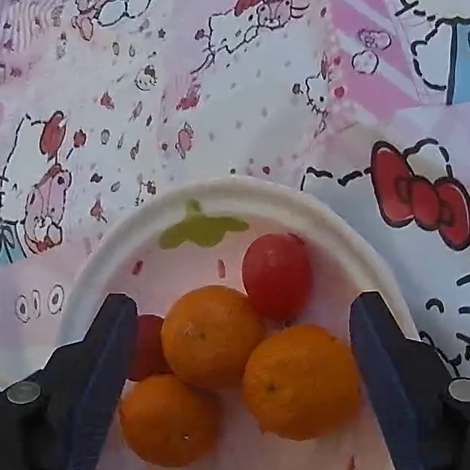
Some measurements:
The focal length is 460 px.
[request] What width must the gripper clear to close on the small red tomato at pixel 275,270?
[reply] about 1.1 in
